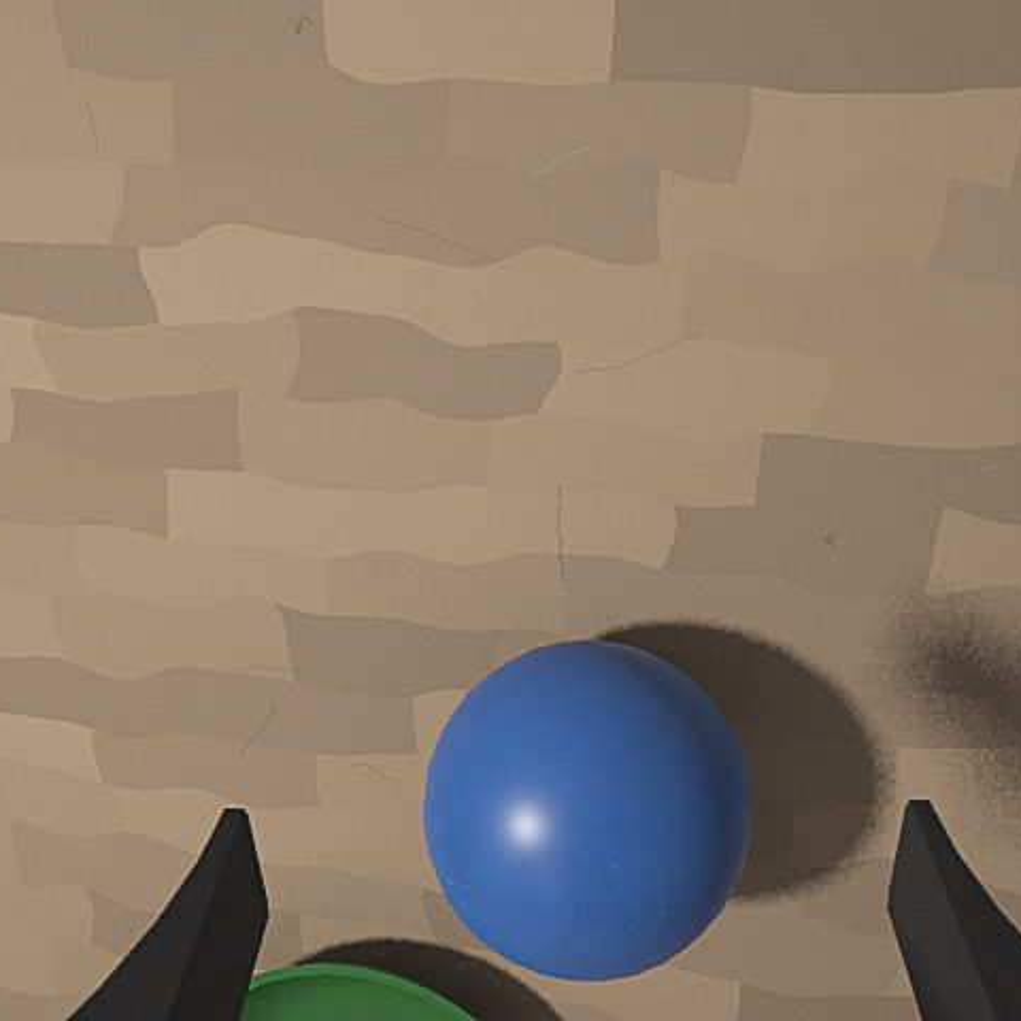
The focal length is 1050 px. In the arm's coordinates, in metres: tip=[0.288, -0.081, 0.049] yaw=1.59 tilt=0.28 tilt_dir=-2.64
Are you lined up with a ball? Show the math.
Ball: at (588, 811)
Going straight down, the gripper lands at: (647, 529)
Gap right in the image ≈ -0.006 m
Gap up in the image ≈ -0.033 m
Image right, in the arm's axes = (cos(yaw), sin(yaw)) = (cos(1.59), sin(1.59)) = (-0.019, 1.000)
Image up, in the arm's axes = (-sin(yaw), cos(yaw)) = (-1.000, -0.019)
Move = gap right × image right + gap up × image up = -0.006 × (-0.019, 1.000) + (-0.033) × (-1.000, -0.019) = (0.033, -0.005) m
Goal = tip + move = (0.288, -0.081) + (0.033, -0.005) = (0.321, -0.086) m
Length of the move = √(0.033² + (-0.005)²) = 0.033 m
Lined up (within 0.02 m)? 0.033 ≥ 0.02, so no
